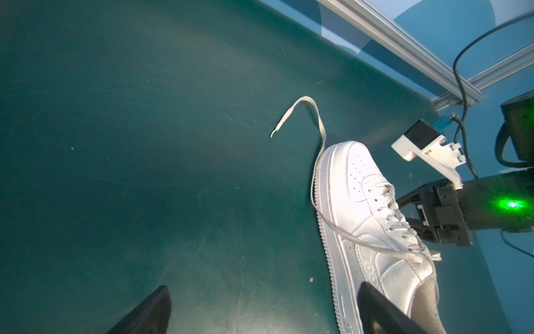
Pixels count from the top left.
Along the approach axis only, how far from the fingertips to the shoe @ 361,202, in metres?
0.143 m from the fingertips.
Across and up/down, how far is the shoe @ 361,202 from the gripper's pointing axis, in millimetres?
Move 131 mm to the right and 41 mm down.
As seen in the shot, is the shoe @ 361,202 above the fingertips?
Yes.
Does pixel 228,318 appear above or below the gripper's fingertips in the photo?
Pixel 228,318 appears below the gripper's fingertips in the photo.
